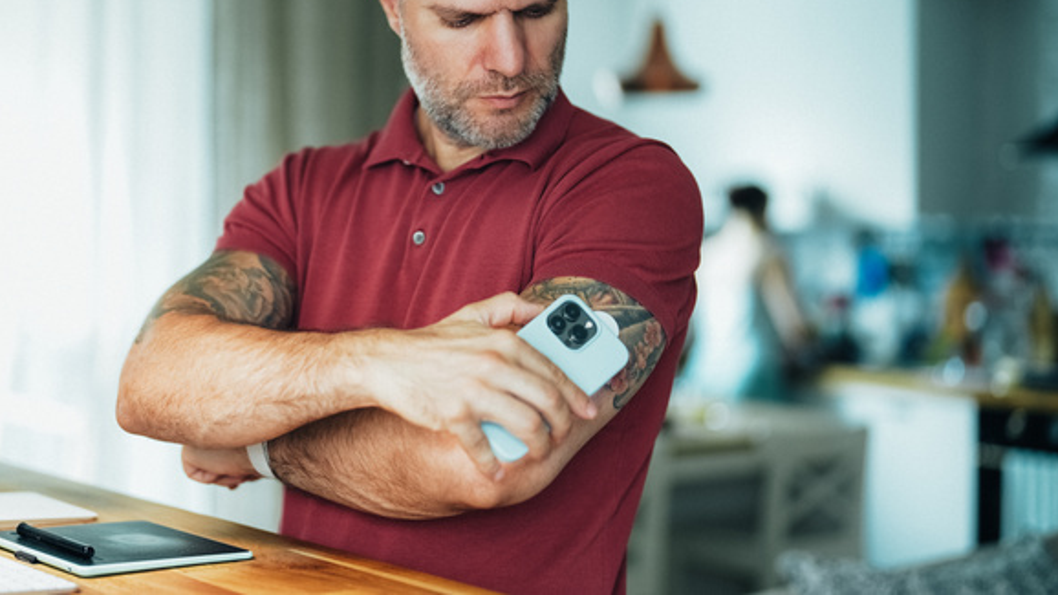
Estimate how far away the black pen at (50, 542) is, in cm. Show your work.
Opposite edges: (15, 528), (94, 554)
Actual span across the line of sight ≈ 7.4 cm
Apparent span = sqrt((94 - 15)^2 + (554 - 528)^2) = 83 px
Focal length ≈ 1340 px
Distance from the camera = focal length * actual span / apparent span = 1340 * 7.4 / 83 = 119.5 cm
